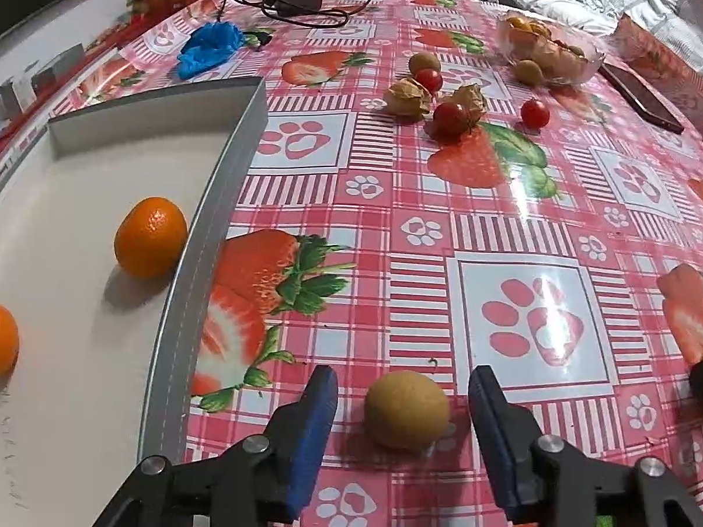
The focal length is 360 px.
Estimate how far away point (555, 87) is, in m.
0.307
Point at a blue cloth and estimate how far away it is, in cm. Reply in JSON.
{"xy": [211, 44], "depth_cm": 28.2}
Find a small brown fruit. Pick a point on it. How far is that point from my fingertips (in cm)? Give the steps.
Where the fingertips would meet: pixel (400, 378), depth: about 13.1 cm
Small brown fruit: pixel (405, 407), depth: about 10.1 cm
Forward = object depth - fingertip depth = 10.1 - 13.1 = -3.0 cm
Right of the fingertips: about 0.1 cm
Down from the fingertips: about 0.1 cm
Straight-line distance = sqrt(forward^2 + right^2 + down^2) = sqrt((-3.0)^2 + 0.1^2 + 0.1^2) = 3.0 cm
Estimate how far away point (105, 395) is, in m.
0.104
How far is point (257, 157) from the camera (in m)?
0.193
